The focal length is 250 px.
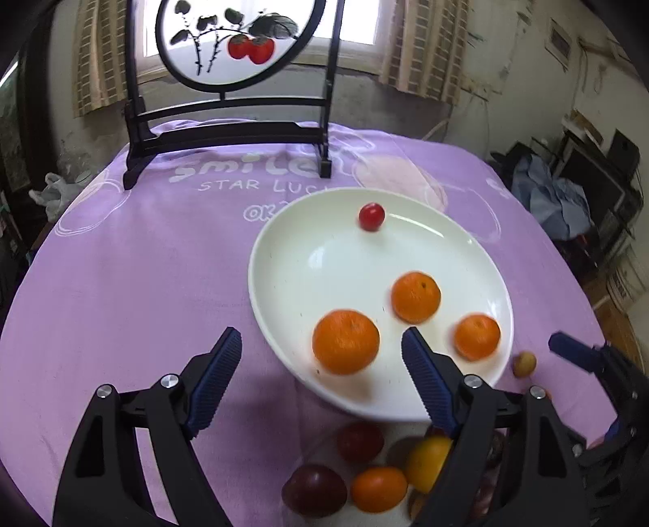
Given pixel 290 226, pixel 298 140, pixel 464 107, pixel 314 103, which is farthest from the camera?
pixel 464 107

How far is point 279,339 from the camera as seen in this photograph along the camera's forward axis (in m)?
0.158

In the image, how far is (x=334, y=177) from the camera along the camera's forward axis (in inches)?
14.46

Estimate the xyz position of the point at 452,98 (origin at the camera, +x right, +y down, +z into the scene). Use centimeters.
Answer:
(50.4, -64.9, 69.8)

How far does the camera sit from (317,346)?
0.154 m

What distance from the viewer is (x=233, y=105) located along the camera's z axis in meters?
0.320

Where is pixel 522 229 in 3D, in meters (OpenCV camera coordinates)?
(0.364, -0.068, 0.339)

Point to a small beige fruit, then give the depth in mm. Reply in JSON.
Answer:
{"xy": [524, 364], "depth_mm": 169}

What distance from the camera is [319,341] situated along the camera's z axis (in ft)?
0.502

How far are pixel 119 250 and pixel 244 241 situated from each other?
15.8 cm

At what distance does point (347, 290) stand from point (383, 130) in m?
1.004

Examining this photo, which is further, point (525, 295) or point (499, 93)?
point (499, 93)

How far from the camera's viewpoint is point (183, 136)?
0.346 meters

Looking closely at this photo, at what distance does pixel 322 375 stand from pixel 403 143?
49.8 centimetres

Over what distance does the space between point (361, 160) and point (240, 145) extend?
22.2 cm

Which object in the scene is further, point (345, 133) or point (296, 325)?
point (345, 133)

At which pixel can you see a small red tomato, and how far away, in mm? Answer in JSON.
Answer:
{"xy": [371, 217], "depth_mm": 264}

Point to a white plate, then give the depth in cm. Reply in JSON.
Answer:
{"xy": [325, 251], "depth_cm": 25.0}

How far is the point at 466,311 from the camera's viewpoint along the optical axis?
0.220 meters

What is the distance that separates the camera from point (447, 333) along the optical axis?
20.2cm
